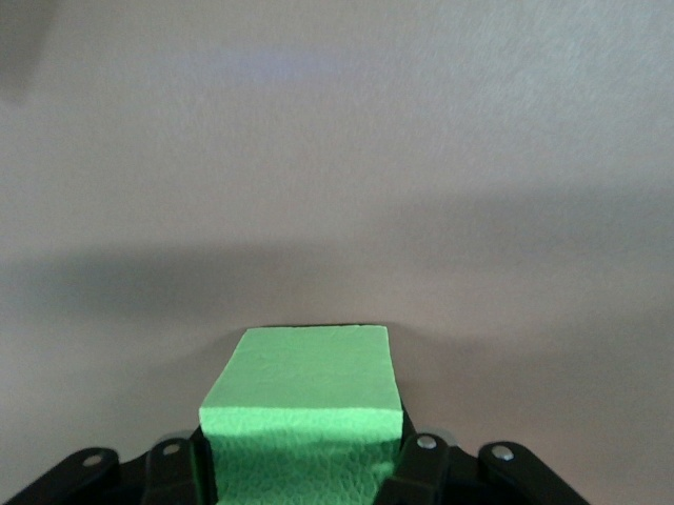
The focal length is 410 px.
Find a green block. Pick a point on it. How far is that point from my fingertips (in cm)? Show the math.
Where the fingertips would meet: at (312, 402), depth ~ 16.4 cm
Green block: at (300, 416), depth ~ 11.5 cm
Ahead = object depth - fingertip depth = 11.5 - 16.4 = -4.9 cm
Right of the fingertips ~ 0.0 cm
Down from the fingertips ~ -1.4 cm
Straight-line distance = sqrt(ahead**2 + right**2 + down**2) = sqrt((-4.9)**2 + 0.0**2 + (-1.4)**2) = 5.1 cm
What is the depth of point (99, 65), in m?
0.164
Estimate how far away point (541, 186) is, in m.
0.161
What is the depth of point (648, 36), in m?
0.147
